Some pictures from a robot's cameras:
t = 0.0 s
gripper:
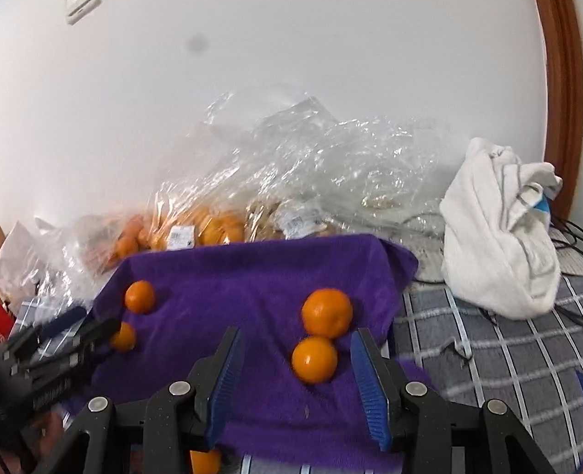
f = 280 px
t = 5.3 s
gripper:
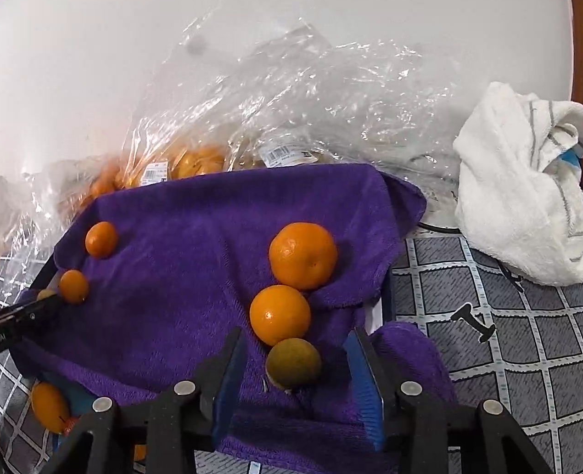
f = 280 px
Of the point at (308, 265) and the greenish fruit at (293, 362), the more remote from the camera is the point at (308, 265).
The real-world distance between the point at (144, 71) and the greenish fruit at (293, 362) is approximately 17.7 inches.
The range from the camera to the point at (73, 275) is 8.0 inches.
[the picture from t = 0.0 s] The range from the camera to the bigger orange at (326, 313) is 8.4 inches.
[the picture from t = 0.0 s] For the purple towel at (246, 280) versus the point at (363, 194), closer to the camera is the purple towel at (246, 280).
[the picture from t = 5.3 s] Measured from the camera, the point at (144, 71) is 13.5 inches away.
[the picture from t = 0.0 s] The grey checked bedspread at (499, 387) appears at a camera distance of 5.9 inches.
